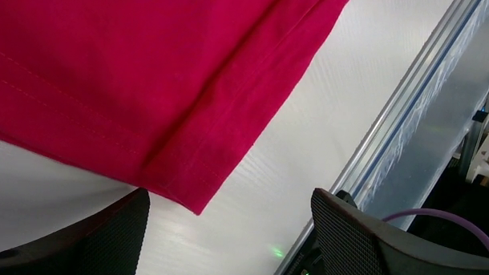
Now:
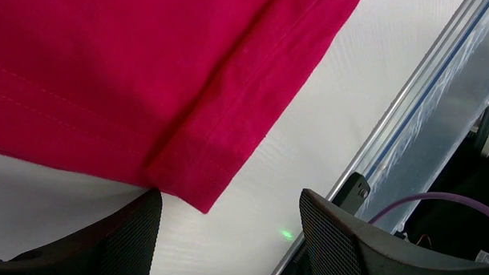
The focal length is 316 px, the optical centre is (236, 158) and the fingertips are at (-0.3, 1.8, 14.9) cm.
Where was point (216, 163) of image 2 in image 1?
[208, 166]
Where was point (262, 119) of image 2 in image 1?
[250, 128]
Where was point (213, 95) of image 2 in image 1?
[206, 104]
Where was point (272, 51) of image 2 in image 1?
[258, 68]
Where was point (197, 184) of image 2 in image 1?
[190, 185]
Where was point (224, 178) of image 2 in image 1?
[216, 181]
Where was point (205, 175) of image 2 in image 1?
[197, 177]
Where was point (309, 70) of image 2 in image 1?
[291, 87]
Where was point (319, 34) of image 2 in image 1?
[299, 55]
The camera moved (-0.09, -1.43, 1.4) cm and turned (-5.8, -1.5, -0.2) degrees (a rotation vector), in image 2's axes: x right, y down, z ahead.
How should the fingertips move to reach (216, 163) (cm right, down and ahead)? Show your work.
In image 1: (208, 166)
Lens distortion: small
Without the rotation = (208, 166) rotated by (5.8, 1.5, 0.2) degrees = (216, 134)
Parallax in y = 134 - 163 = -29 px
Pixels from centre = 134 - 158 = -24 px
Depth = (focal length * move down - pixels from centre * move ahead) / parallax = (316 * (-1.43) - (-24) * 1.4) / (-29) = (-451.88 - (-33.6)) / (-29) = -418.28 / (-29) = 14.4 cm
Right of the camera = (x - centre x) * depth / focal length = (216 - 236) * 14.4 / 316 = -0.9 cm
Down from the camera = (y - centre y) * depth / focal length = (163 - 158) * 14.4 / 316 = 0.2 cm
From the fingertips = (right, down, depth) - fingertips = (-0.9, 0.2, 14.4) - (-0.3, 1.8, 14.9) = (-0.6, -1.6, -0.5) cm
Between the fingers? maybe
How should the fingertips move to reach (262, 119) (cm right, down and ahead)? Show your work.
In image 1: (250, 128)
Lens distortion: small
Without the rotation = (250, 128) rotated by (5.8, 1.5, 0.2) degrees = (259, 95)
Parallax in y = 95 - 119 = -24 px
Pixels from centre = 95 - 158 = -63 px
Depth = (focal length * move down - pixels from centre * move ahead) / parallax = (316 * (-1.43) - (-63) * 1.4) / (-24) = (-451.88 - (-88.2)) / (-24) = -363.68 / (-24) = 15.2 cm
Right of the camera = (x - centre x) * depth / focal length = (262 - 236) * 15.2 / 316 = 1.3 cm
Down from the camera = (y - centre y) * depth / focal length = (119 - 158) * 15.2 / 316 = -1.9 cm
From the fingertips = (right, down, depth) - fingertips = (1.3, -1.9, 15.2) - (-0.3, 1.8, 14.9) = (1.6, -3.7, 0.3) cm
Between the fingers? no
